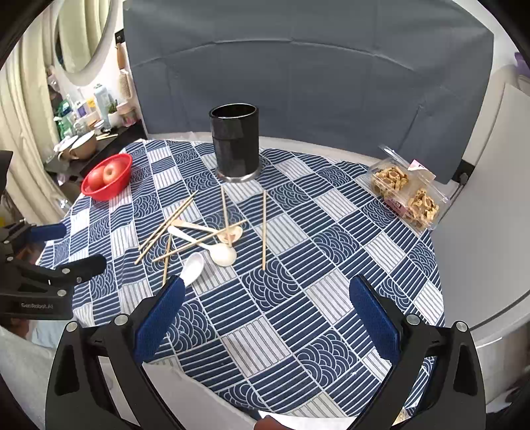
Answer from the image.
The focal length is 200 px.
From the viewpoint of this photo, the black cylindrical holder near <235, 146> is 40.1 cm away.
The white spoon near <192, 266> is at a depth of 31.0 cm.
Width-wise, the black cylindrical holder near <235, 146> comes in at 10.0 cm.
